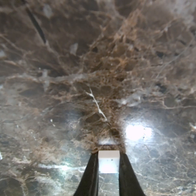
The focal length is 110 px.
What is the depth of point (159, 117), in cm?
8.2
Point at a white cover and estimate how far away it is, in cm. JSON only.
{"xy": [108, 163], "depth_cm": 8.9}
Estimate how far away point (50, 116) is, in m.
0.080
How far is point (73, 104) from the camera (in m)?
0.077
